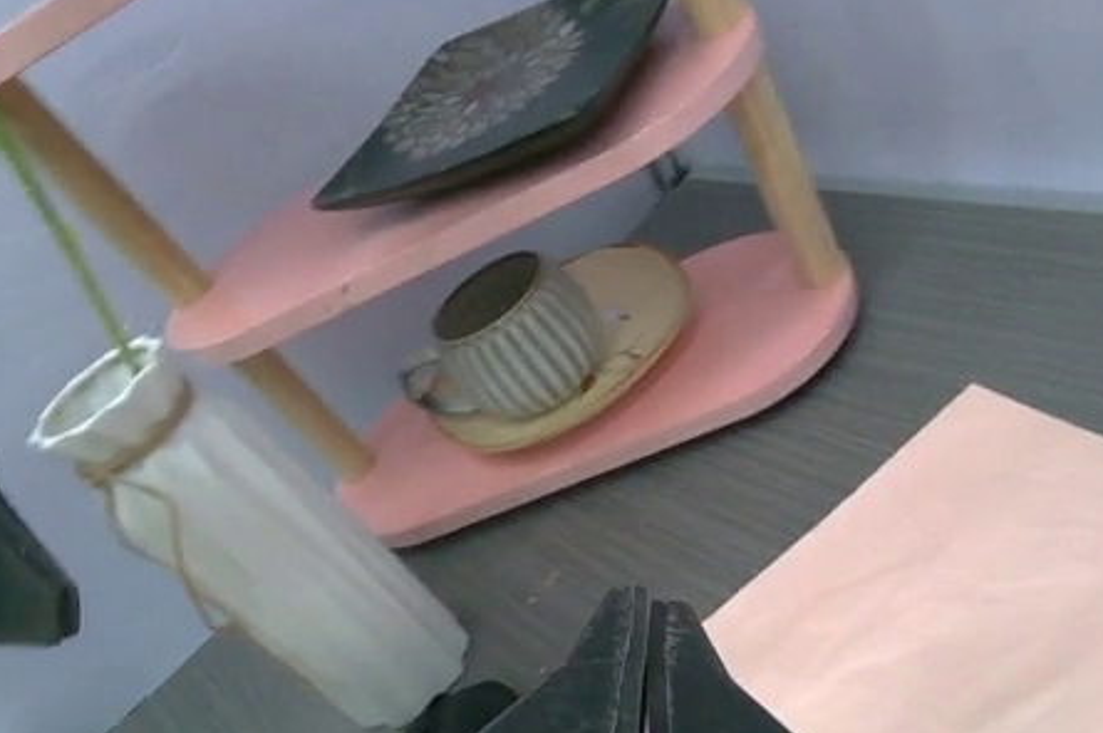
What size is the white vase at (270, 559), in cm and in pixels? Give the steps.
True size ≈ 23.9 cm
Edges: (78, 376), (423, 704)
Apparent size = √((423 − 78)² + (704 − 376)²) = 476 px
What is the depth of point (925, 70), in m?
0.632
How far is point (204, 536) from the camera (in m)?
0.442
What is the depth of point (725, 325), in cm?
62.0
